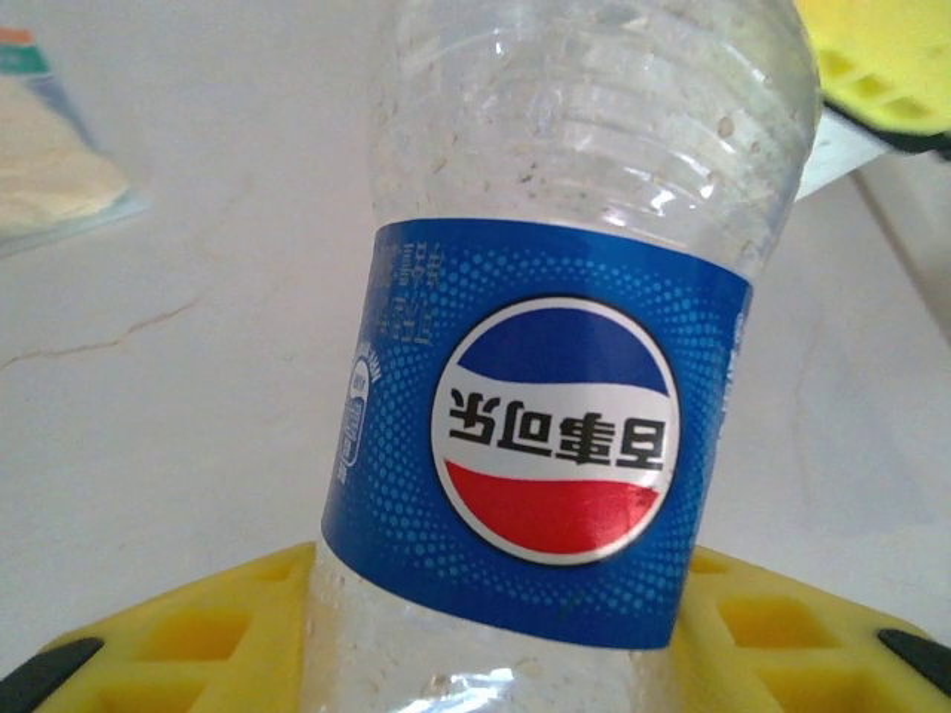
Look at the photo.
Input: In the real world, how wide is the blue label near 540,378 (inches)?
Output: Approximately 1.7 inches.
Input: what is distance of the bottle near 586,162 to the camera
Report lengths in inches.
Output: Approximately 2.7 inches.
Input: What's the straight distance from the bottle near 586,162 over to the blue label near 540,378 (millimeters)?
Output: Approximately 27 millimeters.
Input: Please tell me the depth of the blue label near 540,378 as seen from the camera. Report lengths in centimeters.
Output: Approximately 6.0 centimeters.
